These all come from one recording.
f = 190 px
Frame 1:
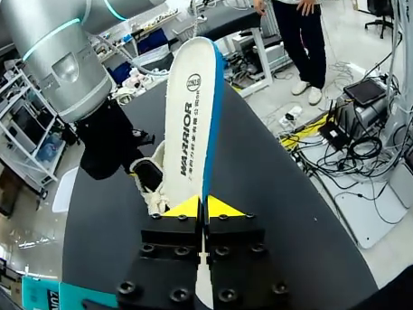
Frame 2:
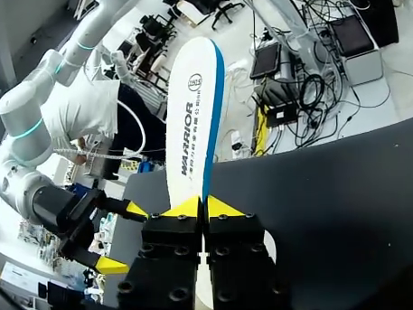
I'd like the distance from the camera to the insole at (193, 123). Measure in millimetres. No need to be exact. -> 117 millimetres.
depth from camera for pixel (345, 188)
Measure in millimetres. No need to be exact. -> 195 millimetres.
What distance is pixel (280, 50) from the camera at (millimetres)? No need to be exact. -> 938 millimetres.
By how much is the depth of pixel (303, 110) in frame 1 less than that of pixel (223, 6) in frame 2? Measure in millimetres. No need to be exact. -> 1235 millimetres.
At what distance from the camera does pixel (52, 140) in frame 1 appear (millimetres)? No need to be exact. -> 2518 millimetres.
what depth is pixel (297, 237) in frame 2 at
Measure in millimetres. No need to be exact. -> 220 millimetres.
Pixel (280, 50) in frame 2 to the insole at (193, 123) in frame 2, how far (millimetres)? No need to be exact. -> 1101 millimetres.
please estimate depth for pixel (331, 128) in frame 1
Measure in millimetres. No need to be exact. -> 1033 millimetres.
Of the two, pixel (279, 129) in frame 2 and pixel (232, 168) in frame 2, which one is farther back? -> Pixel (279, 129) in frame 2.
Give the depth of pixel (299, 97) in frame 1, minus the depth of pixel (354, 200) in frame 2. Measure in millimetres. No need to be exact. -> 1284 millimetres.
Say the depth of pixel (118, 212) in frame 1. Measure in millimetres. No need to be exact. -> 446 millimetres.
